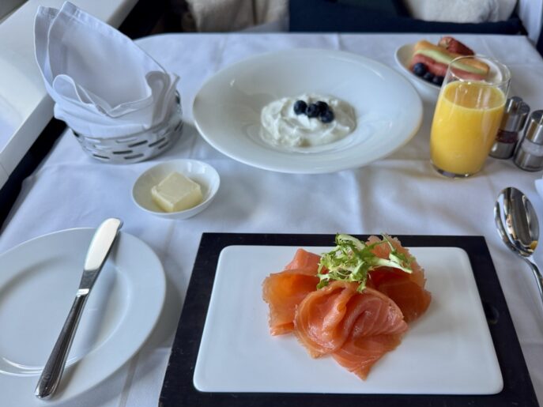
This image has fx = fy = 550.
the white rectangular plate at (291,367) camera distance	346 millimeters
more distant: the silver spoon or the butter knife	the silver spoon
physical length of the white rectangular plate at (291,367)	186 millimeters
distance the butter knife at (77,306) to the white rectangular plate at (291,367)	156 millimeters
